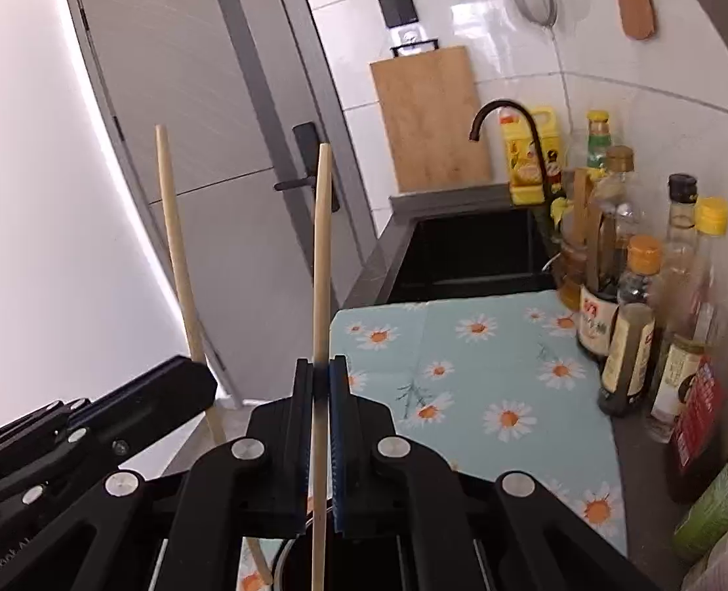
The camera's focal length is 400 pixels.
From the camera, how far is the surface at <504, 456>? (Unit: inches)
Around 15.3 inches.

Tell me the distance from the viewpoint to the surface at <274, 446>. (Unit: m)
Around 0.084 metres.

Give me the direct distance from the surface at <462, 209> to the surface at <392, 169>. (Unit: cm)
Around 23.2 centimetres.

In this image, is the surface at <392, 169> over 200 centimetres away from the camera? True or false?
False.

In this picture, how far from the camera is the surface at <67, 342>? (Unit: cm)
Around 113.8 centimetres.

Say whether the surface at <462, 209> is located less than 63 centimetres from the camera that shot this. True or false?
False.

